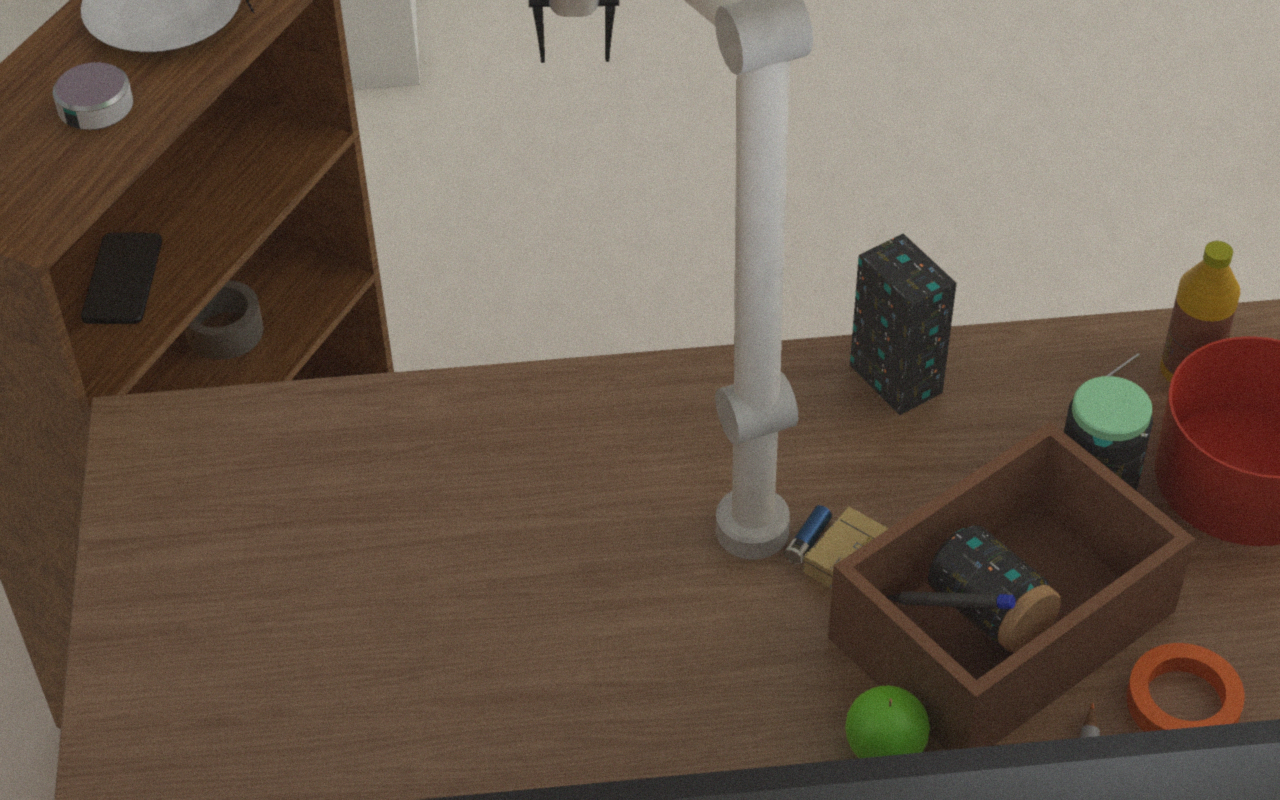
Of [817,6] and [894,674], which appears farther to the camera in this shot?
[817,6]

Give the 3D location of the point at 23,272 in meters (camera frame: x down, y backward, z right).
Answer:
(-0.136, -2.346, -0.659)

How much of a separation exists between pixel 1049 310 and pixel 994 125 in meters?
0.478

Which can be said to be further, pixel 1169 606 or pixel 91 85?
pixel 91 85

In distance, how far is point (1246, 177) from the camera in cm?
391.9

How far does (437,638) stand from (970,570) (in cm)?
54.7

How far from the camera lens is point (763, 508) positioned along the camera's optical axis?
7.471ft

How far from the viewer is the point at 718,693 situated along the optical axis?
2203 mm

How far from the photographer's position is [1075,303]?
146.25 inches

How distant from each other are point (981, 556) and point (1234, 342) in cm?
43.0

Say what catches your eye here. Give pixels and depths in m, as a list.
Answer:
- jar (994,574): 2.137 m
- battery (808,534): 2.311 m

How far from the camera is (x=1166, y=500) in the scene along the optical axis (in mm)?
2360

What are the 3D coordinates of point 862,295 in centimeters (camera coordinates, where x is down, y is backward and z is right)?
(-11.4, -240.3, 24.4)

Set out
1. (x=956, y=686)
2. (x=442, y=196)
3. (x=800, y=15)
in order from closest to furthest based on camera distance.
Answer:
(x=800, y=15) < (x=956, y=686) < (x=442, y=196)

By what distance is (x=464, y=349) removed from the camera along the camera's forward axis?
3666mm

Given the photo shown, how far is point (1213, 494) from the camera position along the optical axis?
7.488ft

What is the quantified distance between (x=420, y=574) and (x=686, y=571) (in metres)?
0.280

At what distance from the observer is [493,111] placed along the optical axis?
4.074 metres
